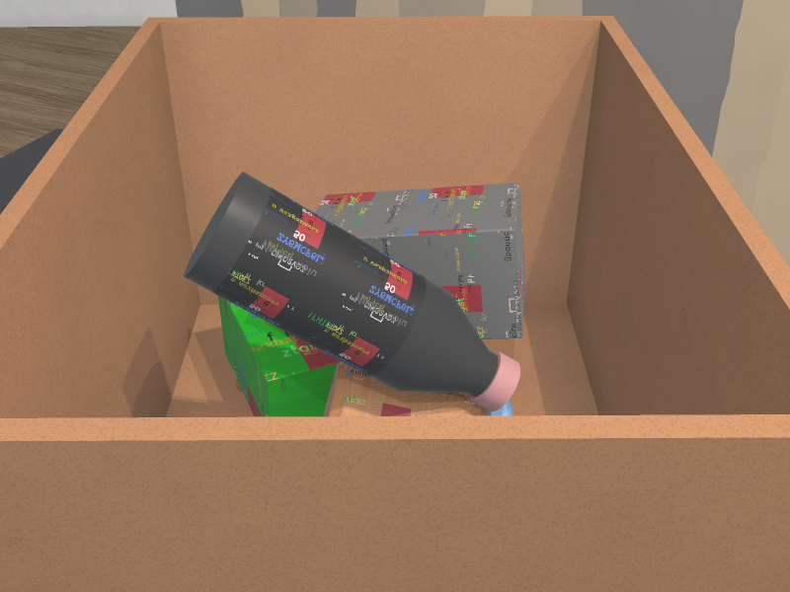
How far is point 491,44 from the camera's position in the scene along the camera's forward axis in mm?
588

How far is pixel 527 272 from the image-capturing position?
2.245ft

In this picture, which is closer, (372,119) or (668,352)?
(668,352)

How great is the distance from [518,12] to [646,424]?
79.1cm

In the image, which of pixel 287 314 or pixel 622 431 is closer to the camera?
pixel 622 431

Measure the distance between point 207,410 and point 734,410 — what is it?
350 millimetres

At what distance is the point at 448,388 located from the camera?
466mm

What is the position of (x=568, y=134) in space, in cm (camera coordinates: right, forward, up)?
(11.8, 62.3, 11.0)

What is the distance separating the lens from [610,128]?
55.6cm

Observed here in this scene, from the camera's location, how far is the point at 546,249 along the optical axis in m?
0.67

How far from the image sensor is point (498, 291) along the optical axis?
502mm

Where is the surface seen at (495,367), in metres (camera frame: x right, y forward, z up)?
(0.052, 0.473, -0.037)

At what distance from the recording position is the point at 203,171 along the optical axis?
637 millimetres

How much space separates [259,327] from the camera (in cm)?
56.3

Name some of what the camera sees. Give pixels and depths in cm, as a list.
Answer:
- bottle [345,297]: 43.0 cm

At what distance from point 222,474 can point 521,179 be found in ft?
1.40

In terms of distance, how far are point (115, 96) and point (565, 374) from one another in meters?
0.34

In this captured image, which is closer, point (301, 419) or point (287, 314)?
point (301, 419)
